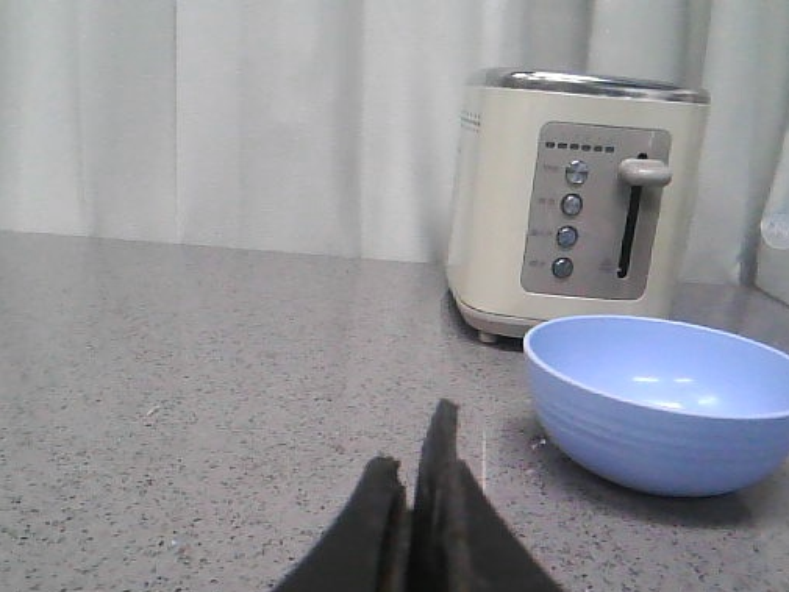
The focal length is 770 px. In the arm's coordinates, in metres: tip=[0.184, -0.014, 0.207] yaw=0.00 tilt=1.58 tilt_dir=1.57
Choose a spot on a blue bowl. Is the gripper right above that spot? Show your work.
Blue bowl: at (667, 428)
Where the gripper would land: below the image
Gap right in the image ~ 0.103 m
Gap up in the image ~ 0.174 m
Image right, in the arm's axes = (cos(yaw), sin(yaw)) = (cos(0.00), sin(0.00)) = (1.000, 0.000)
Image up, in the arm's axes = (-sin(yaw), cos(yaw)) = (0.000, 1.000)
Move = gap right * image right + gap up * image up = 0.103 * (1.000, 0.000) + 0.174 * (0.000, 1.000) = (0.103, 0.174) m
New position = tip + move = (0.184, -0.014) + (0.103, 0.174) = (0.287, 0.160) m
Length of the move = sqrt(0.103**2 + 0.174**2) = 0.202 m
Lined up (within 0.02 m)? 0.202 >= 0.02, so no
